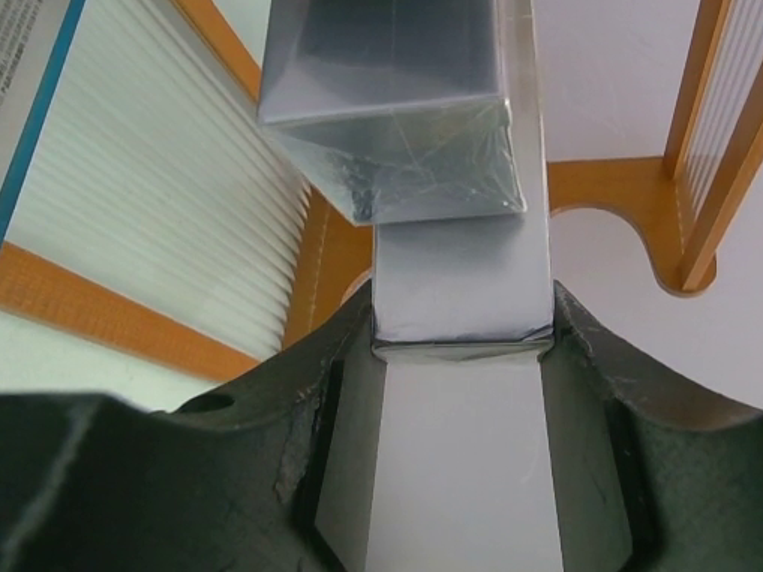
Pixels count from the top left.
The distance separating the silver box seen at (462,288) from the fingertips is 3 centimeters.
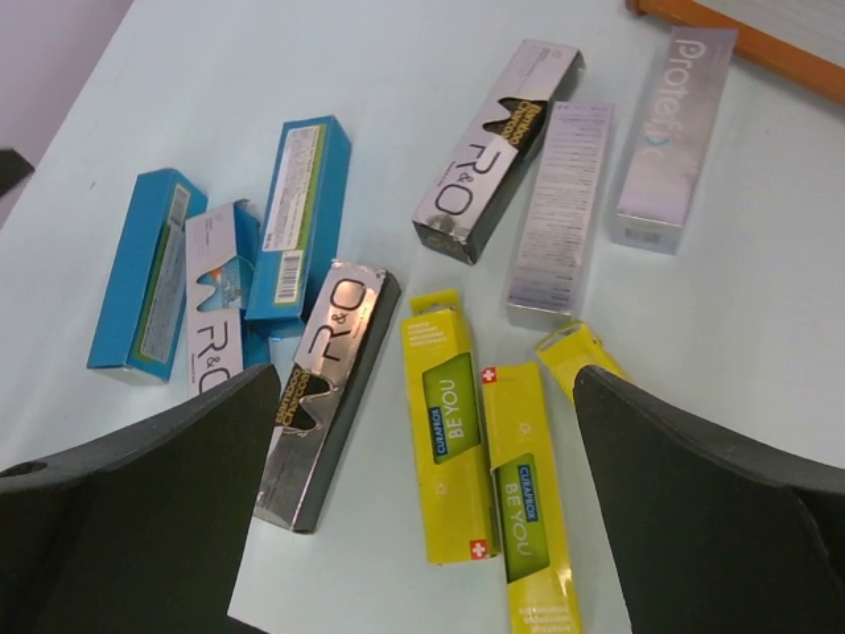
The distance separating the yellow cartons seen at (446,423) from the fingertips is 19 centimeters.
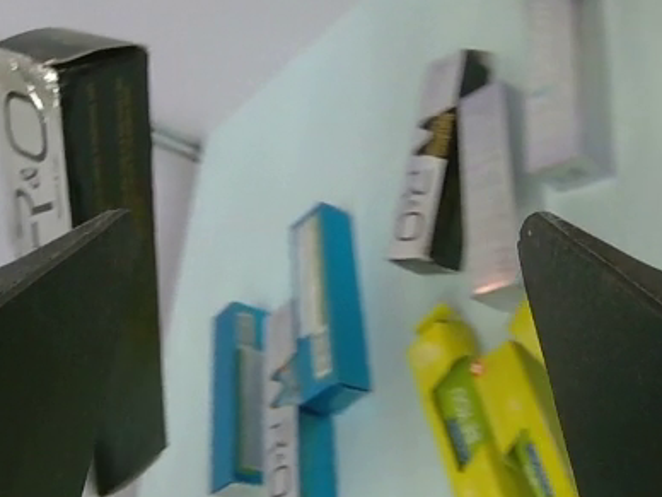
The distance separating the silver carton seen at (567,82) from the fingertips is 36 centimeters.
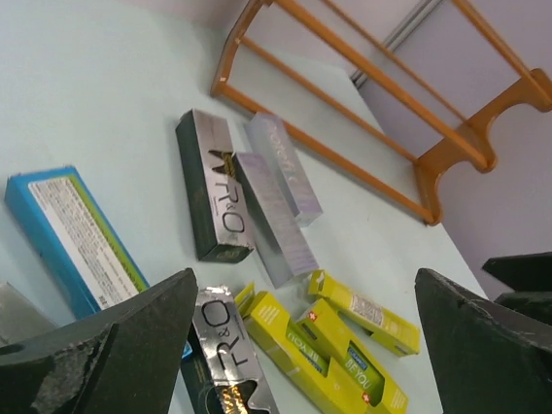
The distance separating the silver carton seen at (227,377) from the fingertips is 20 centimeters.
